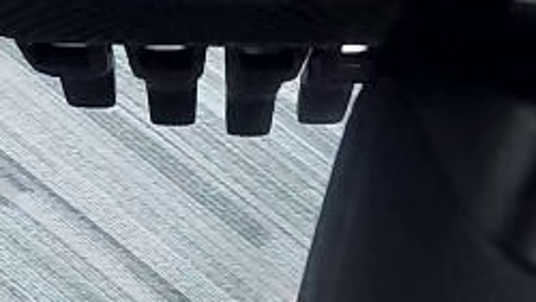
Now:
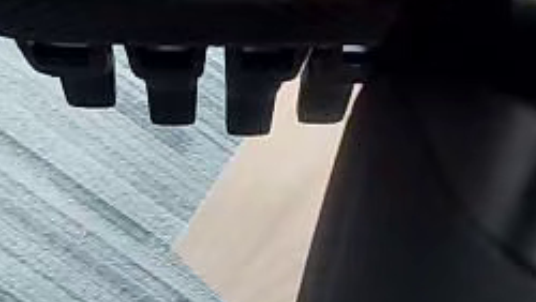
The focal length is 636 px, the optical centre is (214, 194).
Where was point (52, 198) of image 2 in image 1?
[126, 285]
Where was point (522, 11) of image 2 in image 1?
on the gripper
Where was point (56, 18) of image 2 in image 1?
on the gripper
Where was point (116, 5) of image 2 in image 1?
on the gripper
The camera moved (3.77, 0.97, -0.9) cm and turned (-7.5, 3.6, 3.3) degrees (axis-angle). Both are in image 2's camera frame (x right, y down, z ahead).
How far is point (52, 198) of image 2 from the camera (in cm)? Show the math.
Same point in image 1: (126, 285)
Lens distortion: small
With the camera's turn undone = (126, 285) rotated by (7.5, -3.6, -3.3) degrees = (89, 208)
Disparity in x = 89 - 52 = 37 px
Pixels from centre = 89 - 214 = -125 px
Depth = (focal length · move right - pixels from centre · move ahead) / disparity = (636 · 3.77 - (-125) · (-0.9)) / 37 = (2397.72 - 112.5) / 37 = 2285.22 / 37 = 61.8 cm
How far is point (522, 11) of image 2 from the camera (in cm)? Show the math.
Same point in image 1: it moves with the camera, so can't triangulate
Depth ≈ 4.6 cm
